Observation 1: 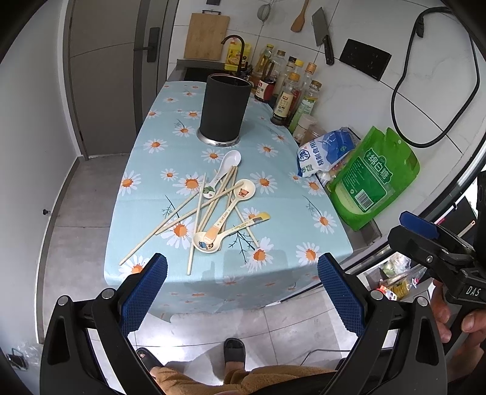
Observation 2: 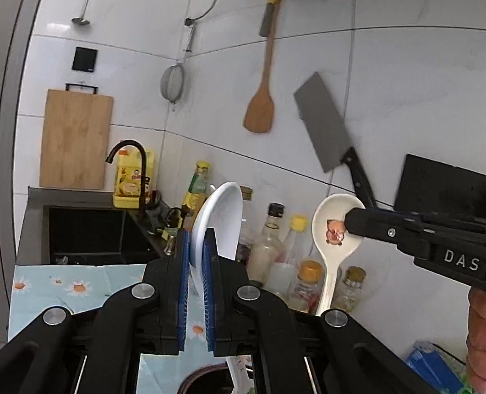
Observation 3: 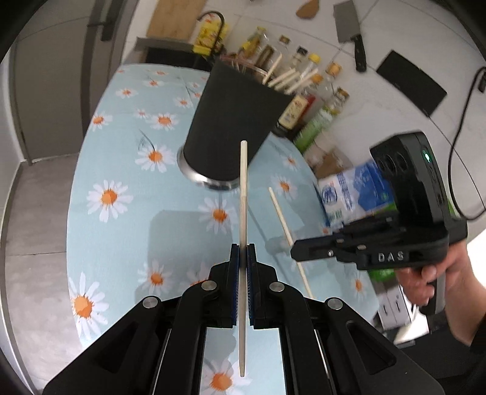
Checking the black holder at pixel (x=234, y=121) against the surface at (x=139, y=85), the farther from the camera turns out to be the surface at (x=139, y=85).
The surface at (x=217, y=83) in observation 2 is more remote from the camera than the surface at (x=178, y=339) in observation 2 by 29 in.
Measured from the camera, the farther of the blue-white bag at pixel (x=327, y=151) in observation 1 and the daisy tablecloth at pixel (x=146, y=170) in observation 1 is the blue-white bag.
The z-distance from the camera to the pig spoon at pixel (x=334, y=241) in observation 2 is 8 in.
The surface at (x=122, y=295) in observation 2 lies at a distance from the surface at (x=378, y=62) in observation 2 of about 20 in.
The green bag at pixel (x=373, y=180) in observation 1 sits 13 in from the camera.
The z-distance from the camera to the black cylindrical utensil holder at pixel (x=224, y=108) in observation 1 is 15 in.
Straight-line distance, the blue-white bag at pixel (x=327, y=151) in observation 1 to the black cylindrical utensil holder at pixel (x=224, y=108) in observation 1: 11 in.
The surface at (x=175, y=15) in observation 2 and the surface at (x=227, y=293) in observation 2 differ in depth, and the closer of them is the surface at (x=227, y=293) in observation 2.
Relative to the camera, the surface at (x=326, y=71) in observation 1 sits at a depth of 18 in.
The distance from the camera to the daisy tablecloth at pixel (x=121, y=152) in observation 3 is 9 in.
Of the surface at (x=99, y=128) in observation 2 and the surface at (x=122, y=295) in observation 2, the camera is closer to the surface at (x=122, y=295) in observation 2.
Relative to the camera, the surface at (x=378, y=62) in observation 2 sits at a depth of 16 in.
